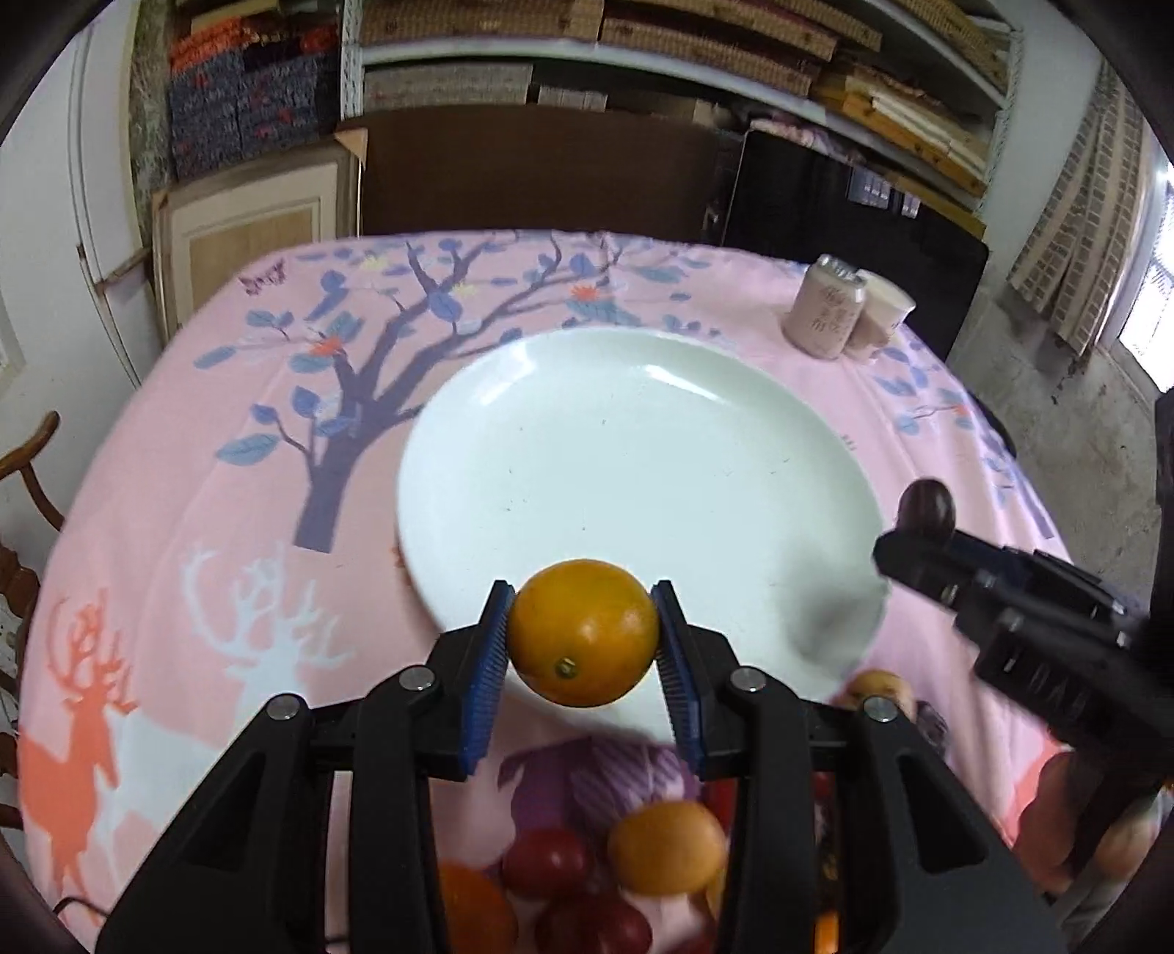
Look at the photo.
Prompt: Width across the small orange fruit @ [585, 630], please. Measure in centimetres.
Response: 3.4 cm

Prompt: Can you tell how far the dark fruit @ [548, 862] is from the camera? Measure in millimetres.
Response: 111 mm

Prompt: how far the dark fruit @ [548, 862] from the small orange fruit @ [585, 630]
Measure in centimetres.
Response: 9.9 cm

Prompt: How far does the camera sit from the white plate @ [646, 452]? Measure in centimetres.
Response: 26.0 cm

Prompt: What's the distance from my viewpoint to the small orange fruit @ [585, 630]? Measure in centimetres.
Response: 9.1 cm

